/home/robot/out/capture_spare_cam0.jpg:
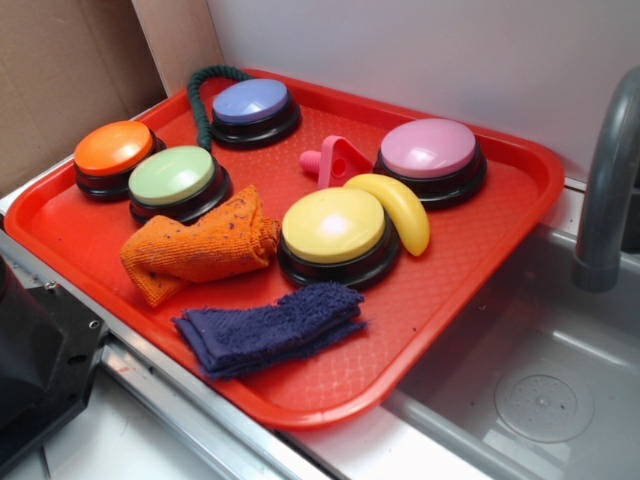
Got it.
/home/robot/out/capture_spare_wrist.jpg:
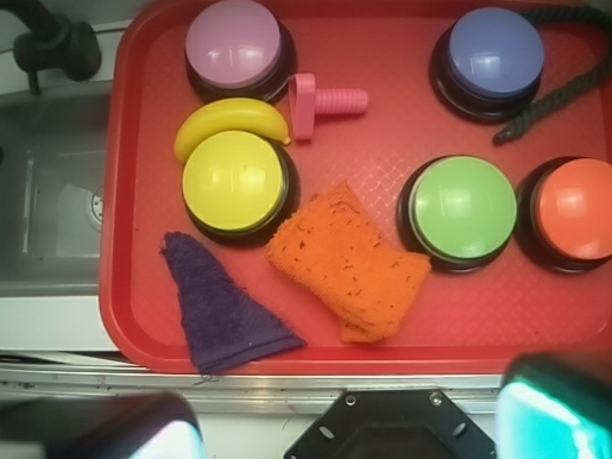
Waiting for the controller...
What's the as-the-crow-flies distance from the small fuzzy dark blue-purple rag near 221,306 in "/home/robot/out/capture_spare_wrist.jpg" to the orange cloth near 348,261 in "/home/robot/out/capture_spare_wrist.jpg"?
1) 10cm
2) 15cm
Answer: 1
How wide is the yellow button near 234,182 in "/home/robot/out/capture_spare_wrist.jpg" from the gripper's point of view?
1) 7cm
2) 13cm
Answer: 1
